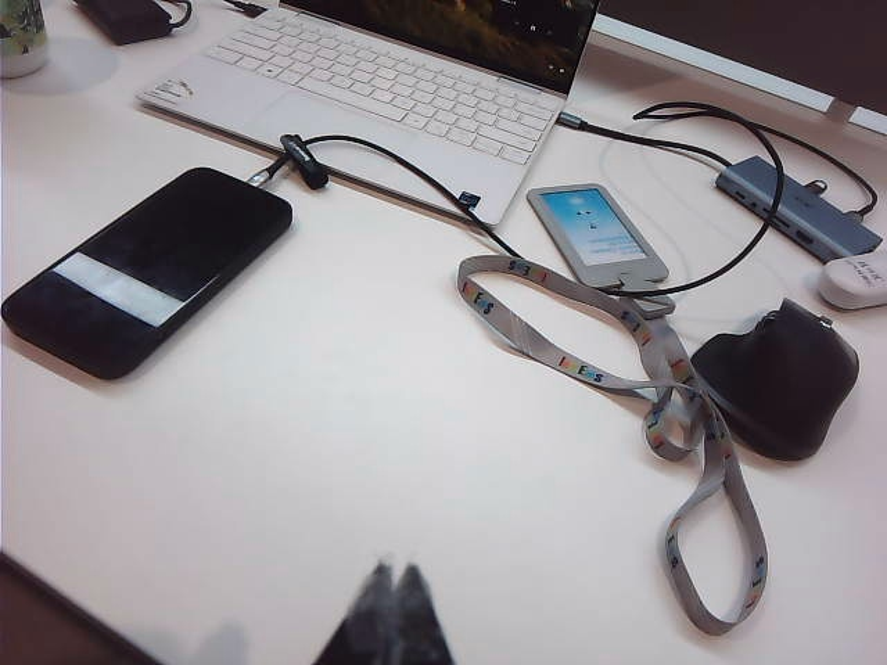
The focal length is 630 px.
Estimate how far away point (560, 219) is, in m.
0.461
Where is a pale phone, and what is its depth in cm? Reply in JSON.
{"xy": [598, 234], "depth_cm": 45.5}
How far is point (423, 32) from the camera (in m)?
0.590
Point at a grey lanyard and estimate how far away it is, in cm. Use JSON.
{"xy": [667, 403], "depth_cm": 35.1}
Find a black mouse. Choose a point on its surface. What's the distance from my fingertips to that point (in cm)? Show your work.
Where the fingertips would meet: at (392, 575), depth ≈ 9.6 cm
Black mouse: at (776, 380), depth ≈ 34.7 cm
Ahead = object depth − fingertip depth = 34.7 − 9.6 = 25.1 cm
Right of the fingertips ≈ 18.7 cm
Down from the fingertips ≈ -1.0 cm
Total distance = √(ahead² + right² + down²) = √(25.1² + 18.7² + (-1.0)²) = 31.3 cm
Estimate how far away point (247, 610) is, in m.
0.262
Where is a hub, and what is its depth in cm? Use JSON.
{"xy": [798, 204], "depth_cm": 49.9}
